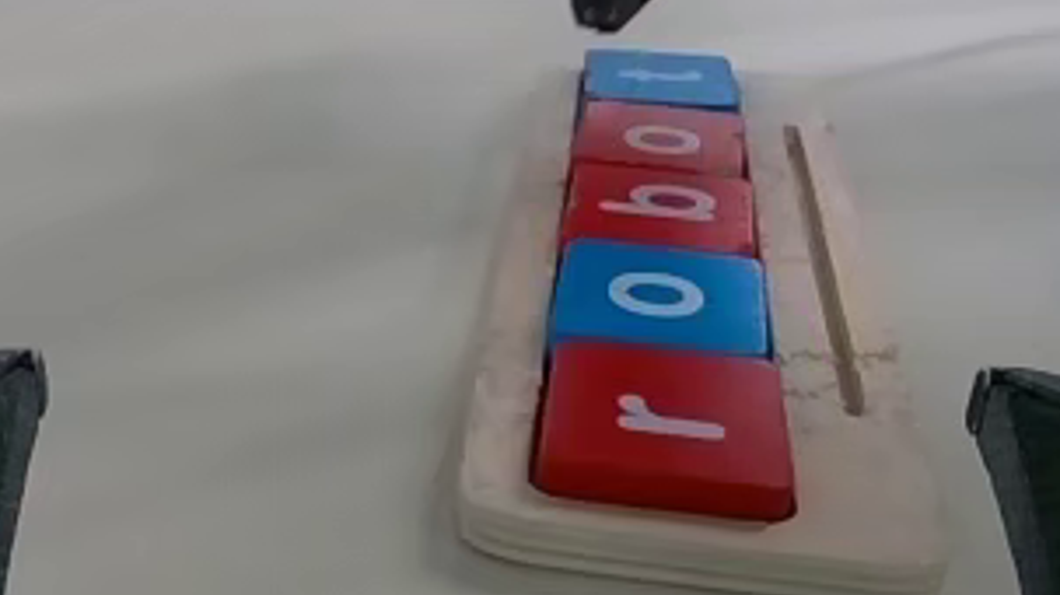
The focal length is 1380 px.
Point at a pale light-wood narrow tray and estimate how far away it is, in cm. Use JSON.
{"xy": [862, 544], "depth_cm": 16.8}
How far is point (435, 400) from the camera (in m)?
0.21
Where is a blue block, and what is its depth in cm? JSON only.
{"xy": [631, 295], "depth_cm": 20.8}
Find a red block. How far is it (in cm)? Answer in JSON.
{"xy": [645, 428], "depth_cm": 17.8}
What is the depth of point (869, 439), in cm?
18.7
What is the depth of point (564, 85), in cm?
33.7
